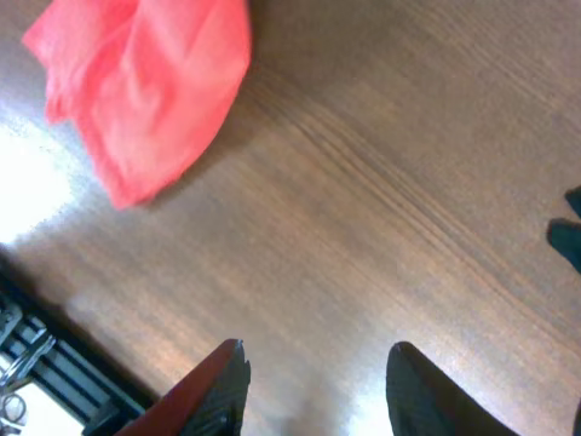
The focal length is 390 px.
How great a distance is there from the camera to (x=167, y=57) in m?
0.388

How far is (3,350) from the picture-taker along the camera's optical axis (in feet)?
1.450

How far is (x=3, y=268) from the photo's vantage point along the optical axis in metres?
0.462

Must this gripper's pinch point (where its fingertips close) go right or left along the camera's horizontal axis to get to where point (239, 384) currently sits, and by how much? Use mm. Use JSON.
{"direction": "left", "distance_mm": 18}

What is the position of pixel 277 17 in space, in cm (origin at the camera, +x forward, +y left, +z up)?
(41.3, 1.3, 21.1)

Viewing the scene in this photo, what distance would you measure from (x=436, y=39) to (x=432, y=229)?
0.636ft

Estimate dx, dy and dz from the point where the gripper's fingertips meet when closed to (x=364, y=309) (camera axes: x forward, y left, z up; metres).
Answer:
(0.307, -0.071, -0.060)

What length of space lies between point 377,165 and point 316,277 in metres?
0.132

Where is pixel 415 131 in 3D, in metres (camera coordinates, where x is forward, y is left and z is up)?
(0.393, -0.128, 0.088)

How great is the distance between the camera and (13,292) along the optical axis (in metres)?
0.444

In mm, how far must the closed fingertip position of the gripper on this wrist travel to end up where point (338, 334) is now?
327

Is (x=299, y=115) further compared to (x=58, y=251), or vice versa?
(x=58, y=251)

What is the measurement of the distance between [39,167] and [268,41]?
0.949ft

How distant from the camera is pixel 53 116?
448 millimetres

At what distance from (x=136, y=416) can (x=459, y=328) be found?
1.142ft

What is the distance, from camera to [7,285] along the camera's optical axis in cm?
44.7

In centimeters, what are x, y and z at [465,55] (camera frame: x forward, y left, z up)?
(38.5, -17.8, 16.5)

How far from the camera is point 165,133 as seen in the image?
407 mm

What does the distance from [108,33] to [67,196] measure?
180 mm

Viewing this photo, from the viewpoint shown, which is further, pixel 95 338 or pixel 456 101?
pixel 95 338

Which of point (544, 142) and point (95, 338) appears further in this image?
point (95, 338)

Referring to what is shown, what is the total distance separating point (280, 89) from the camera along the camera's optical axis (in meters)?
0.413

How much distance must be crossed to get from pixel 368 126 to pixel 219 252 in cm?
20.4

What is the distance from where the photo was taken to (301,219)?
41.1cm

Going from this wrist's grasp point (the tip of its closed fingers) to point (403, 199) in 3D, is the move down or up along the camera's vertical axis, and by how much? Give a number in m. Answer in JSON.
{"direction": "up", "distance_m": 0.054}
